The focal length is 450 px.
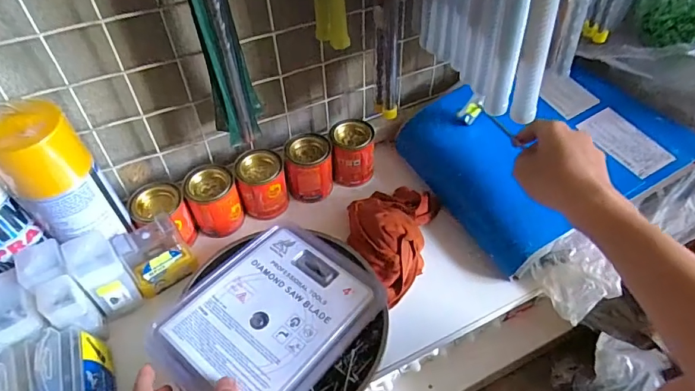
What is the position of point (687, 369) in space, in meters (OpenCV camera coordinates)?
(0.209, 0.107, 0.276)

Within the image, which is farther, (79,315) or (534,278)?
(534,278)

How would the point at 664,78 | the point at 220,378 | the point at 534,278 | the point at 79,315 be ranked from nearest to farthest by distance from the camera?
the point at 220,378 → the point at 79,315 → the point at 534,278 → the point at 664,78

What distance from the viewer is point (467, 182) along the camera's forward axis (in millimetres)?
519

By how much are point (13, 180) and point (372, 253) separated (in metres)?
0.324

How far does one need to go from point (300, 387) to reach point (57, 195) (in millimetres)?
261

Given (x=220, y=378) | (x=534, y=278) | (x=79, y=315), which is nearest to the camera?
(x=220, y=378)

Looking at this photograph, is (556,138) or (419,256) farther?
(419,256)

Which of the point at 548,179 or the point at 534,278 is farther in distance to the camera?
the point at 534,278

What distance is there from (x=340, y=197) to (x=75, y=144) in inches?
11.87

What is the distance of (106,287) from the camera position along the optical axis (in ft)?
1.389

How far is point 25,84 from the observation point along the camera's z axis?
0.428m

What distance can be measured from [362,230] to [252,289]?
0.442ft

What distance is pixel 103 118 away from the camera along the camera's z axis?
1.570 ft

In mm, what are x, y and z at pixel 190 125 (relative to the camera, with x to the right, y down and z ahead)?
(-184, -82, 530)

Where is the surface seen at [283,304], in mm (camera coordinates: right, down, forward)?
(-58, 98, 405)

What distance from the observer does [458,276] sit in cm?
48.5

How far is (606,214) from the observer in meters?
0.325

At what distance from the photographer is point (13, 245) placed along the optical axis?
0.395 meters

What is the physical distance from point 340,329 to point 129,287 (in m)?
0.217

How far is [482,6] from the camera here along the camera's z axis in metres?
0.392

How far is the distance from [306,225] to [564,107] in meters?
0.353

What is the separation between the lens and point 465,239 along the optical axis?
0.512 meters
